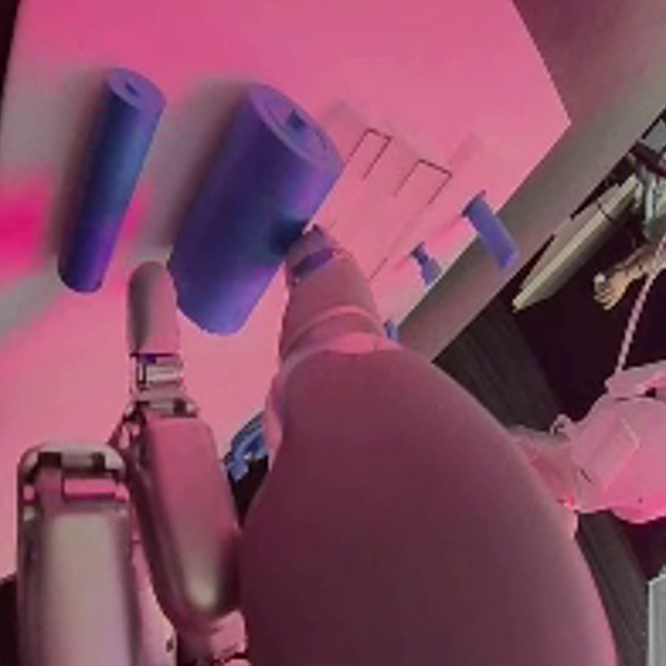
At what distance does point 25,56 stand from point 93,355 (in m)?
0.106

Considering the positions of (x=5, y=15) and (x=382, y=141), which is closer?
(x=5, y=15)

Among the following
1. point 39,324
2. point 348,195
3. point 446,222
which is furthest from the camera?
point 446,222

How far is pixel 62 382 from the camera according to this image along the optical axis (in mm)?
157

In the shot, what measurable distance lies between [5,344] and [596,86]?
42.3 cm

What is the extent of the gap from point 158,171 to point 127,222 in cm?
1.7

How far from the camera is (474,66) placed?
195mm

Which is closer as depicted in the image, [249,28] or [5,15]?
[5,15]

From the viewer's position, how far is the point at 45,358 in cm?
14.2

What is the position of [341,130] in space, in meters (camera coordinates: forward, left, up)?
(0.159, -0.004, 0.058)

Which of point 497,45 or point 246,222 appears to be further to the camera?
point 497,45

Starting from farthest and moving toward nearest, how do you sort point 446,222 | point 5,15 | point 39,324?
point 446,222, point 39,324, point 5,15

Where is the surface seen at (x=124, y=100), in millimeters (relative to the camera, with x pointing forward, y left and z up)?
(91, 45, 43)

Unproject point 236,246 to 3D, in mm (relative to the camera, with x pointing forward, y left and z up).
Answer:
(132, 28, 21)

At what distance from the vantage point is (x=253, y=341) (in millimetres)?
254

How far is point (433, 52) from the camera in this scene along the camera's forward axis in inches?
6.67

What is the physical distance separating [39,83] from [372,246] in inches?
6.40

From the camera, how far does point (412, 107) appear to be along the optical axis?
188 mm

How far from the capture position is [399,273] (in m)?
0.316

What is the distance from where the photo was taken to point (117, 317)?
156 millimetres

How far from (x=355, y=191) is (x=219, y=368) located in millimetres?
117

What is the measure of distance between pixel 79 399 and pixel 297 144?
0.128 m

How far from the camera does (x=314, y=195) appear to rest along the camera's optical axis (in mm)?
128
